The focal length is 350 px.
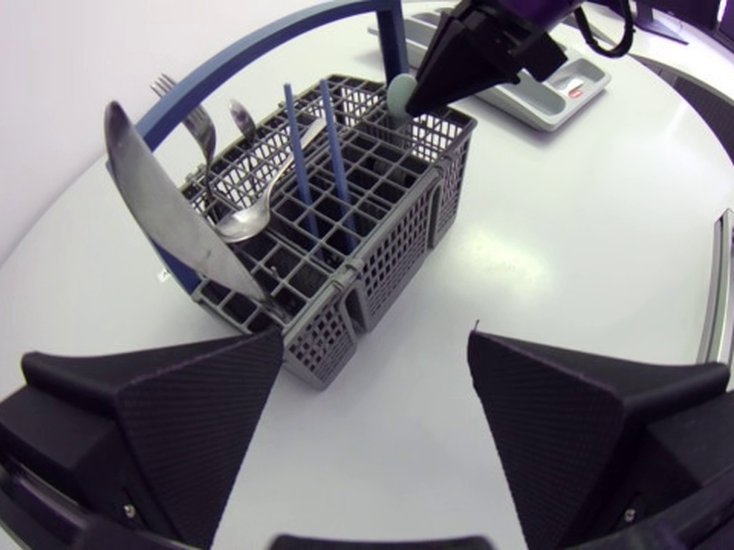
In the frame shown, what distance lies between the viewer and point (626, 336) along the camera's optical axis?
254 millimetres

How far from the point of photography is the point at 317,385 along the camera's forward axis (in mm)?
247

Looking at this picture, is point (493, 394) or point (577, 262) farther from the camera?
point (577, 262)

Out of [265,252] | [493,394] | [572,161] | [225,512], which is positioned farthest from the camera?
[572,161]

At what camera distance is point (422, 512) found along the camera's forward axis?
0.211 m

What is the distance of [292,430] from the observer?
0.250 m

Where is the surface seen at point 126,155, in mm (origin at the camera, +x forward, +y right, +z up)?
(73, -66, 31)

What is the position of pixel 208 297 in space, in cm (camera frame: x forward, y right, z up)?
(17.5, -8.6, -1.3)

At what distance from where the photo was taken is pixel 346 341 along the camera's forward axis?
24.3 centimetres

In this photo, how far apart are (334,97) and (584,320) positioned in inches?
11.63

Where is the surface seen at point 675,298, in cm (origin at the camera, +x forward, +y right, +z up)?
(26.2, 32.8, -3.4)

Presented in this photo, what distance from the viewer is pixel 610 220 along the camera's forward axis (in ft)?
1.038

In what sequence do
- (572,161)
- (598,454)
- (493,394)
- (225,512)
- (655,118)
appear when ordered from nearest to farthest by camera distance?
(598,454) < (493,394) < (225,512) < (572,161) < (655,118)

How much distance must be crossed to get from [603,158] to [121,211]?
2.180 ft

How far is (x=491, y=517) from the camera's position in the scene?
0.201 m

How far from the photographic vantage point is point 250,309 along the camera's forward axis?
0.172 metres

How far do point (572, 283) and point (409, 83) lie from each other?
232mm

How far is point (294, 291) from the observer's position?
172 millimetres

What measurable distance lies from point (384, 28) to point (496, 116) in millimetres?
271

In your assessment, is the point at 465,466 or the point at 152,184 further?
the point at 465,466

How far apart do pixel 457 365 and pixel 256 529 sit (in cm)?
21.3

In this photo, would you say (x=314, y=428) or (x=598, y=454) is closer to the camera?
(x=598, y=454)

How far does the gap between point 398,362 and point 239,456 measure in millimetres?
202
